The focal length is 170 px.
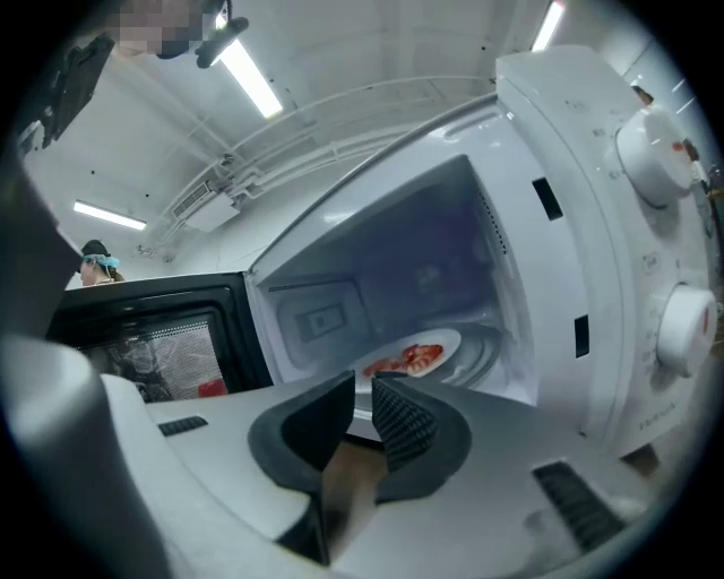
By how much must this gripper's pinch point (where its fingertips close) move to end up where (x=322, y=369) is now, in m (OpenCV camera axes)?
(-0.063, 0.088, 0.166)

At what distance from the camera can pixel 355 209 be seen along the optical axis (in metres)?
0.12

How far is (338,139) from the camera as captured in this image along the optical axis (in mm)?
1746

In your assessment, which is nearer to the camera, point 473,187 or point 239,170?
point 473,187

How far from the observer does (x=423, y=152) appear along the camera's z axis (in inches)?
3.46

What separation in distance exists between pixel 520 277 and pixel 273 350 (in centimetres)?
27.2

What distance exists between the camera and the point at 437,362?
0.562 ft

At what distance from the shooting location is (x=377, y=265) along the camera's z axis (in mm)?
380

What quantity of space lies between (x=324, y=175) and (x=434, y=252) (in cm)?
256.3

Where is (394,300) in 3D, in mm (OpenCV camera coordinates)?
(70, 30, 388)

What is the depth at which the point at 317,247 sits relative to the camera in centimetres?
15.4

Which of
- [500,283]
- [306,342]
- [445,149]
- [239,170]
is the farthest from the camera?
[239,170]

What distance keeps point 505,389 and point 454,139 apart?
7.19 inches

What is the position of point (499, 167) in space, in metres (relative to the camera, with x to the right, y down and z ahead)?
(0.075, -0.066, 0.068)

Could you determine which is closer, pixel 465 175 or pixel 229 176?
pixel 465 175

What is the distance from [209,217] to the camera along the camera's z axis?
2.05 m

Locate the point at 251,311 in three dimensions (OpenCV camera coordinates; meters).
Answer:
(-0.159, 0.034, 0.216)

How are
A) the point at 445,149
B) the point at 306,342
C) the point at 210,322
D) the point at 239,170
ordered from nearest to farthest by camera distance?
the point at 445,149 → the point at 210,322 → the point at 306,342 → the point at 239,170

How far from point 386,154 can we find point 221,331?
0.27 metres

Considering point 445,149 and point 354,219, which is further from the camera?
point 354,219

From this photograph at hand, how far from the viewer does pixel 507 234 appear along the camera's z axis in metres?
0.07

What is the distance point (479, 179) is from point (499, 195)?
0.63 inches

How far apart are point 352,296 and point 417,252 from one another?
0.18 metres

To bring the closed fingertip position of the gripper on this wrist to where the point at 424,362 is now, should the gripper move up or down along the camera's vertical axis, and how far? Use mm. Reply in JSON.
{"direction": "down", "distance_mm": 35}

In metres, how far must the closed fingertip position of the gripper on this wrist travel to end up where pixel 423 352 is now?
0.14

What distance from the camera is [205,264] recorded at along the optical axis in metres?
2.51

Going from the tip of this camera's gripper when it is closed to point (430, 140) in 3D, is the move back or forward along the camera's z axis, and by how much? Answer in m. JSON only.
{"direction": "back", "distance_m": 0.023}
